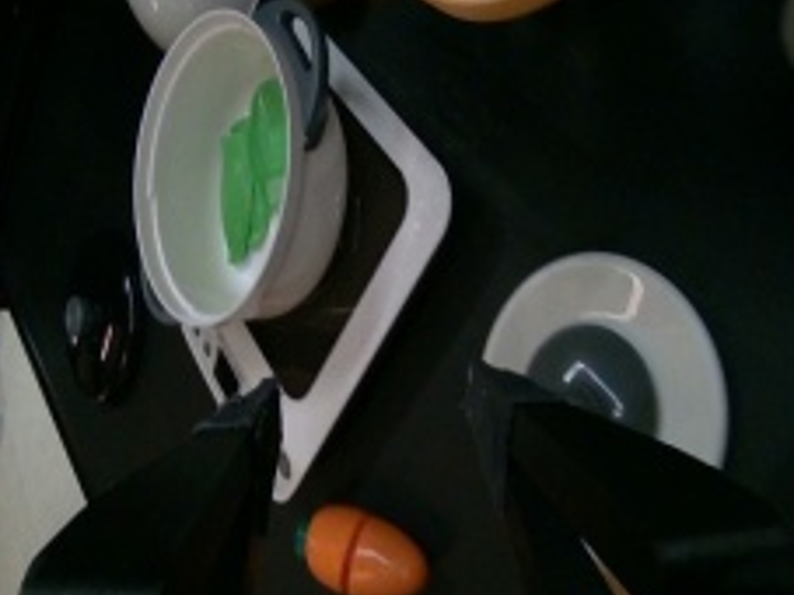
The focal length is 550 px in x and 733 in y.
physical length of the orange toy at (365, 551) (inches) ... 2.6
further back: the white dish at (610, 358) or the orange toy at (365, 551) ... orange toy
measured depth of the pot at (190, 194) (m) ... 0.319
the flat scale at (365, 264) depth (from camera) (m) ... 0.276
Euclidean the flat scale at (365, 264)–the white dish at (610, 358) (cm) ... 11.7
